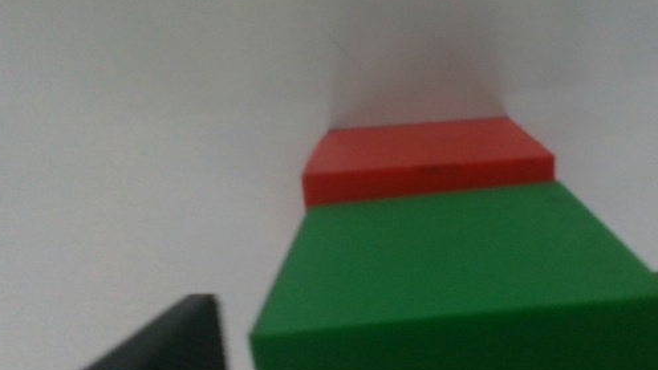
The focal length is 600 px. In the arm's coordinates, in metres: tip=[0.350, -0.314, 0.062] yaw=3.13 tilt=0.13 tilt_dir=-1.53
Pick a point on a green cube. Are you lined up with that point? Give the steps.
Green cube: at (463, 295)
Going straight down, the gripper lands at: (422, 238)
Gap right in the picture: about 0.005 m
Gap up in the picture: about 0.020 m, after correcting for the viewing angle (in raw pixels, the point is below the landing spot)
Picture right, in the arm's axes = (cos(yaw), sin(yaw)) = (cos(3.13), sin(3.13)) = (-1.000, 0.012)
Picture up, in the arm's axes = (-sin(yaw), cos(yaw)) = (-0.012, -1.000)
Move = gap right * picture right + gap up * picture up = 0.005 * (-1.000, 0.012) + 0.020 * (-0.012, -1.000) = (-0.005, -0.020) m
Target = tip + move = (0.350, -0.314) + (-0.005, -0.020) = (0.345, -0.334) m
Distance to move = sqrt((-0.005)^2 + (-0.020)^2) = 0.021 m
Lined up (within 0.02 m)? 0.021 >= 0.02, so no
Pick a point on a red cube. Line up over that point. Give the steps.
Red cube: at (427, 161)
Going straight down, the gripper lands at: (422, 238)
Gap right in the picture: about 0.002 m
Gap up in the picture: about 0.030 m
Picture right, in the arm's axes = (cos(yaw), sin(yaw)) = (cos(3.13), sin(3.13)) = (-1.000, 0.012)
Picture up, in the arm's axes = (-sin(yaw), cos(yaw)) = (-0.012, -1.000)
Move = gap right * picture right + gap up * picture up = 0.002 * (-1.000, 0.012) + 0.030 * (-0.012, -1.000) = (-0.002, -0.030) m
Target = tip + move = (0.350, -0.314) + (-0.002, -0.030) = (0.348, -0.344) m
Distance to move = sqrt((-0.002)^2 + (-0.030)^2) = 0.030 m
Already lined up (within 0.02 m)? 0.030 >= 0.02, so no
